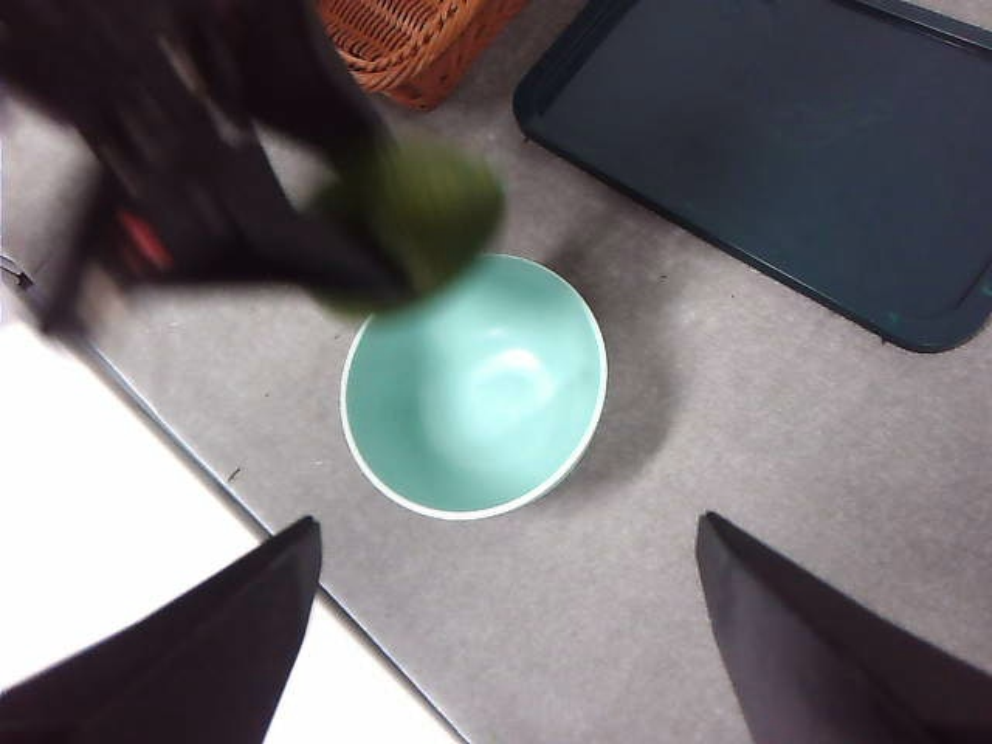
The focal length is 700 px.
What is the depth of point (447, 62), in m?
0.395
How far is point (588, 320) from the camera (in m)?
0.295
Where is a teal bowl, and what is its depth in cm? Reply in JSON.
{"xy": [473, 388], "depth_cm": 35.1}
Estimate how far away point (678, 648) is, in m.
0.296
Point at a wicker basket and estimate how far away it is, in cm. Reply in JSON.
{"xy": [408, 50], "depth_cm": 35.9}
